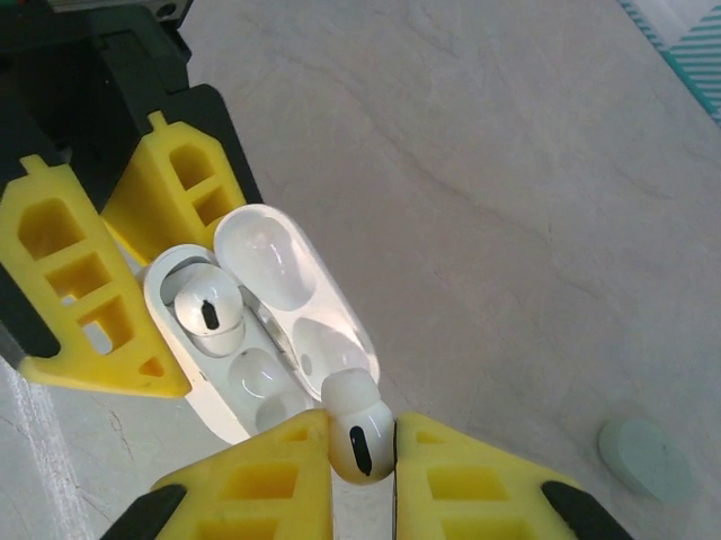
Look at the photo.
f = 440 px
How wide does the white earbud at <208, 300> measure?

1.5 cm

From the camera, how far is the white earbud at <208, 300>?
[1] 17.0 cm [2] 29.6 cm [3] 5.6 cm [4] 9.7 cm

4

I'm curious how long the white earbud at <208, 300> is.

2.2 cm

